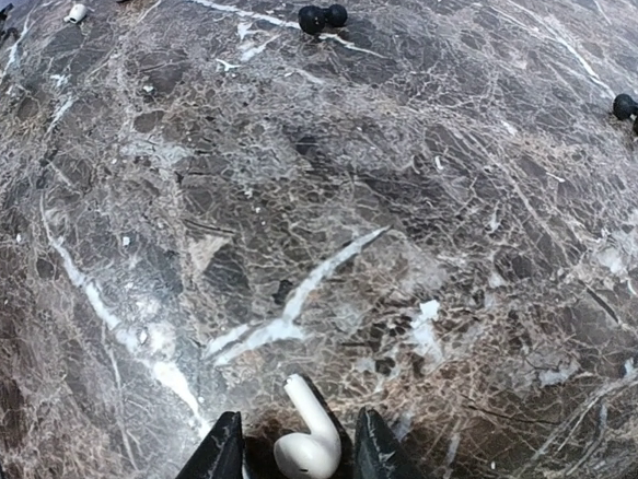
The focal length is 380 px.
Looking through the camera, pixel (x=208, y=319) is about five inches away.
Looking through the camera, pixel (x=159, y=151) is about six inches away.
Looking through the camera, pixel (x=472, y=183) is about five inches away.
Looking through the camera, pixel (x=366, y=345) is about four inches away.
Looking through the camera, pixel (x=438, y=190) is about five inches away.
